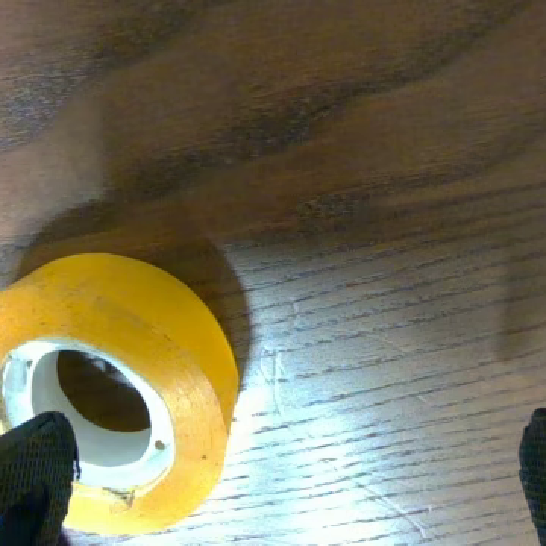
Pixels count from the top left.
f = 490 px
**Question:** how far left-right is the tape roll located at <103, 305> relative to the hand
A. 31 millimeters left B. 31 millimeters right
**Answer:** A

